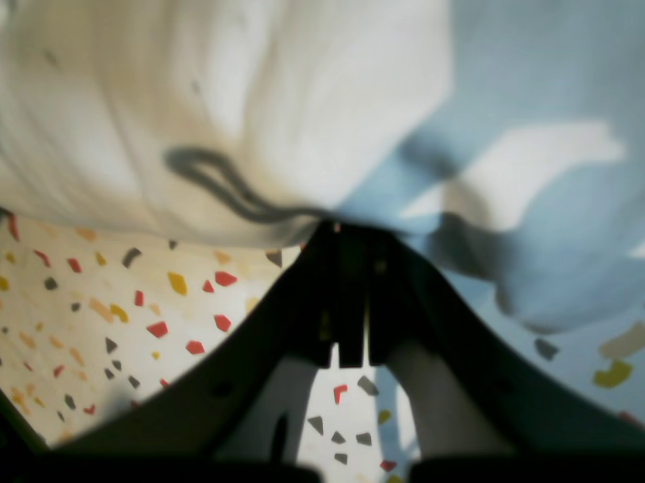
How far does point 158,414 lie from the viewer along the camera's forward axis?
55 millimetres

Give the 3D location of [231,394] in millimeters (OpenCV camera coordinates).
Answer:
(-14, 23, 58)

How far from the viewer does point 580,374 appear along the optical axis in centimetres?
14.0

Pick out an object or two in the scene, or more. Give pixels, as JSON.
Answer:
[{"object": "t-shirt", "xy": [209, 115]}]

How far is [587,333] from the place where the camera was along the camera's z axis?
5.43 inches

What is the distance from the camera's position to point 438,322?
68 mm

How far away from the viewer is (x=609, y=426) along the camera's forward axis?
1.78 inches

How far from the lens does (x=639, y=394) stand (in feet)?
0.443

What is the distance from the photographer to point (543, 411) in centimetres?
4.9

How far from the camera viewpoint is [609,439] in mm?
43

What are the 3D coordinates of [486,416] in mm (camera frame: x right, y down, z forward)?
(23, 24, 49)
